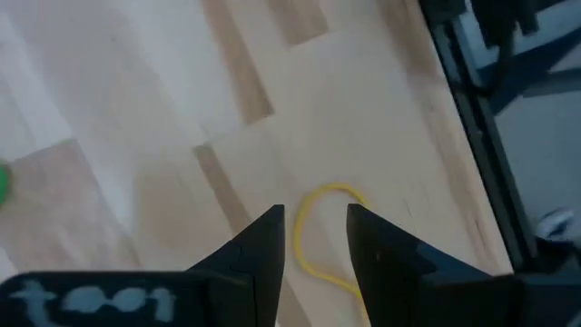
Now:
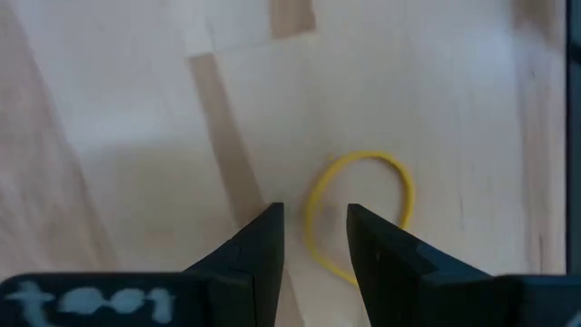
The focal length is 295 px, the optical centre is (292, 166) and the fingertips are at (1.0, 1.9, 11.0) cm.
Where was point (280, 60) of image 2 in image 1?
[254, 137]
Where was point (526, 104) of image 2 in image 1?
[434, 127]
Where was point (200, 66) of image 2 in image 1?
[203, 155]
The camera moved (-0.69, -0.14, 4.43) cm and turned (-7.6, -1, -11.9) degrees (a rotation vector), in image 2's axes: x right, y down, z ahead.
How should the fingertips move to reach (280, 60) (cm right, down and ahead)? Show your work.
In image 1: (254, 137)
Lens distortion: small
With the camera's turn undone = (254, 137) rotated by (7.6, 1, 11.9) degrees = (269, 90)
Shift in y = 90 - 60 = 30 px
Pixels from centre = 90 - 166 = -76 px
Depth = (focal length × move down - pixels from centre × move ahead) / shift = (295 × (-0.14) - (-76) × 4.43) / 30 = (-41.3 - (-336.68)) / 30 = 295.38 / 30 = 9.8 cm
Right of the camera = (x - centre x) × depth / focal length = (280 - 292) × 9.8 / 295 = -0.4 cm
Down from the camera = (y - centre y) × depth / focal length = (60 - 166) × 9.8 / 295 = -3.5 cm
Offset = (right, down, depth) - fingertips = (-0.4, -3.5, 9.8) - (1.0, 1.9, 11.0) = (-1.4, -5.4, -1.2) cm
Between the fingers? no
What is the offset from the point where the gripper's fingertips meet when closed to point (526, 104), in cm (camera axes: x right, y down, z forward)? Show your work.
In image 1: (434, 127)
Lens distortion: small
With the camera's turn undone = (434, 127) rotated by (7.6, 1, 11.9) degrees = (453, 118)
Shift in x = 453 - 526 = -73 px
Pixels from centre = 453 - 292 = 161 px
Depth = (focal length × move right - pixels from centre × move ahead) / shift = (295 × (-0.69) - 161 × 4.43) / (-73) = (-203.55 - 713.23) / (-73) = -916.78 / (-73) = 12.6 cm
Right of the camera ≈ 10.2 cm
Down from the camera ≈ -2.7 cm
Offset = (right, down, depth) - fingertips = (10.2, -2.7, 12.6) - (1.0, 1.9, 11.0) = (9.2, -4.6, 1.6) cm
Between the fingers? no
